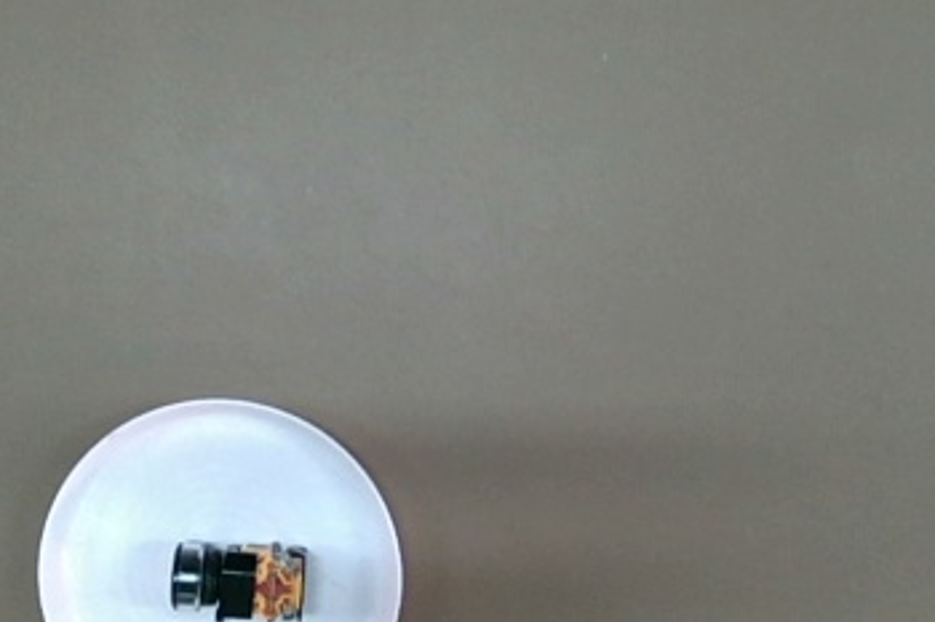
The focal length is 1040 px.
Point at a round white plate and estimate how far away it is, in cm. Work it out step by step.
Location: (223, 471)
Endpoints: (38, 576), (402, 576)
Span in pixels = 402 − 38 = 364 px
Physical span ≈ 18.6 cm
Distance from the camera = focal length × physical span ÷ span in pixels = 1040 × 18.6 ÷ 364 = 53.1 cm
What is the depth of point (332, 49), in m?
0.52
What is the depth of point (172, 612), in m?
0.54
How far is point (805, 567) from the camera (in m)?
0.54
